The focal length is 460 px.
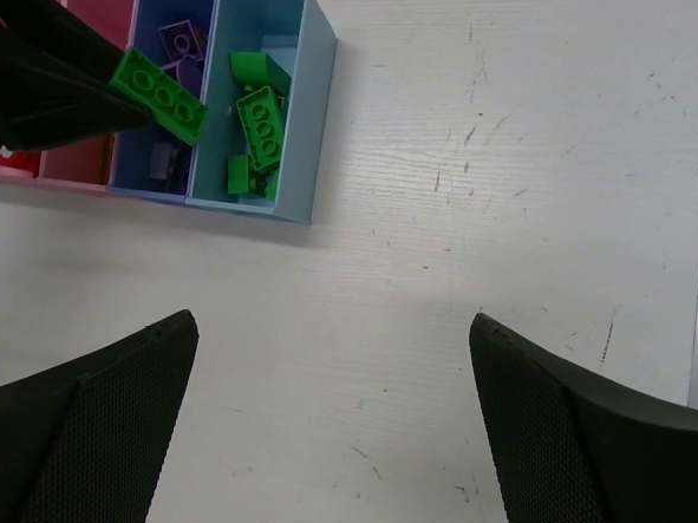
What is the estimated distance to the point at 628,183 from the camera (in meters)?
0.335

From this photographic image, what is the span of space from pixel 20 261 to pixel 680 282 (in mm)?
610

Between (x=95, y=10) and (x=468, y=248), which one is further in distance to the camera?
(x=95, y=10)

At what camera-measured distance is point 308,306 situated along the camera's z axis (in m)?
0.398

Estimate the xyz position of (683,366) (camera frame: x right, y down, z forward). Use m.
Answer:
(0.235, 0.074, 0.319)

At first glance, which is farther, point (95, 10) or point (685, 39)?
point (95, 10)

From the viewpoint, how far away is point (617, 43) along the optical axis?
34.2 centimetres

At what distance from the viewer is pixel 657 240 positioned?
32.8 centimetres

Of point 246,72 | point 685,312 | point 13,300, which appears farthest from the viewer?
point 13,300

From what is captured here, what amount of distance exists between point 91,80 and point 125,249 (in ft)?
0.692

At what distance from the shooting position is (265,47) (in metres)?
0.415

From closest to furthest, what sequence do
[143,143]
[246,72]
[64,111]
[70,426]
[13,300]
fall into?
1. [70,426]
2. [64,111]
3. [246,72]
4. [143,143]
5. [13,300]

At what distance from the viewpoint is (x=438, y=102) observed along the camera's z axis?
376mm

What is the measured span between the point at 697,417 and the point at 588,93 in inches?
13.30

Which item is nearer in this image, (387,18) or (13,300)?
(387,18)

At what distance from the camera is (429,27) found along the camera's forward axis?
38.1 centimetres

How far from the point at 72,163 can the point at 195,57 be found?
5.84 inches

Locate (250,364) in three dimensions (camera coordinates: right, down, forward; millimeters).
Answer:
(-87, 92, 411)

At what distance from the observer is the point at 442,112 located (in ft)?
1.230

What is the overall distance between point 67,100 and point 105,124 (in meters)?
0.025

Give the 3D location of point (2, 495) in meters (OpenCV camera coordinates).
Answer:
(-0.051, 0.035, 0.067)

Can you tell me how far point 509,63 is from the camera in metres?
0.362

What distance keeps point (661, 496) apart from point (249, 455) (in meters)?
0.399
